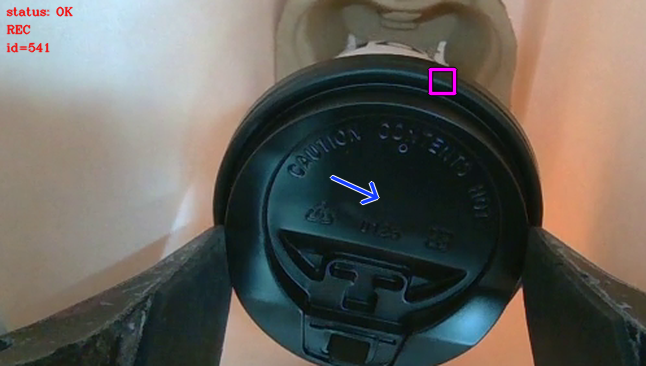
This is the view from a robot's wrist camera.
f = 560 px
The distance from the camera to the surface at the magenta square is 4.7 inches.
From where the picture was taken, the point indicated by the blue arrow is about 5.1 inches away.
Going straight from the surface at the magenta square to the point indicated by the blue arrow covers 1.2 inches.
